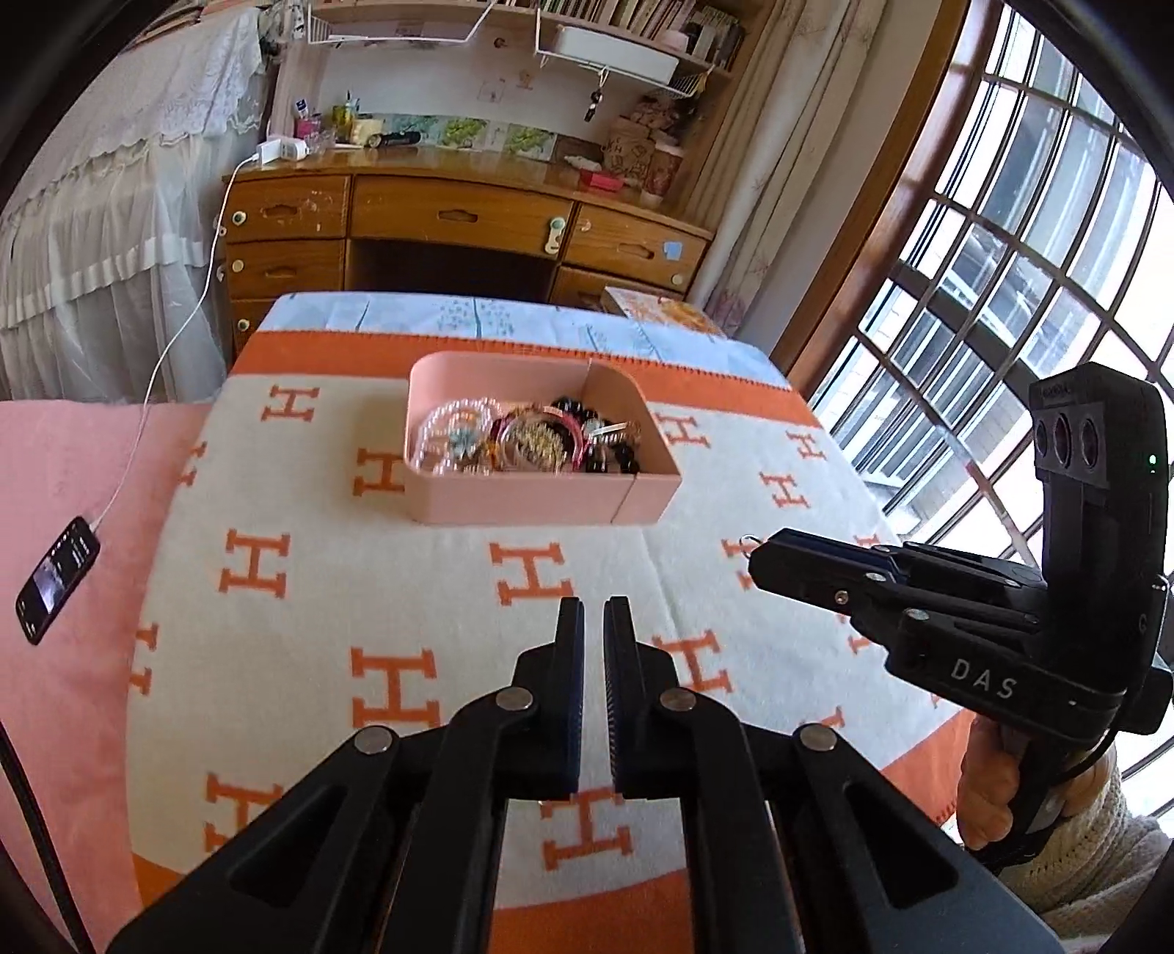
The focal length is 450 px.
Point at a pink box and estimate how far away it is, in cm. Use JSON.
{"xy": [446, 376], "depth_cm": 33.0}
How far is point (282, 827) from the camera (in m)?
0.042
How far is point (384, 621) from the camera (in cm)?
22.3
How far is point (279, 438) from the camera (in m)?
0.276
